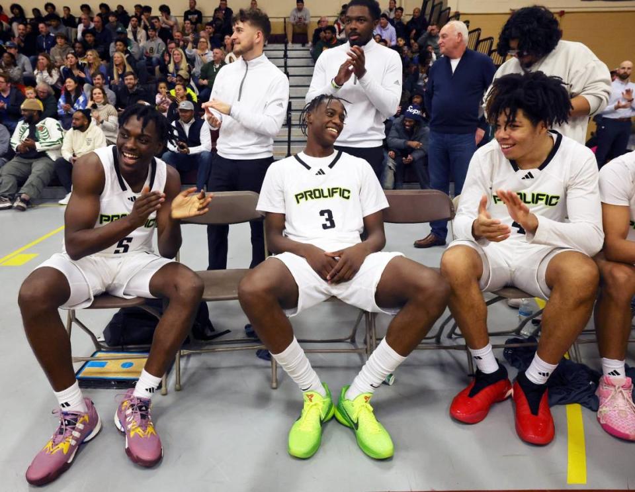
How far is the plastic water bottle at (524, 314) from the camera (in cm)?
311.7
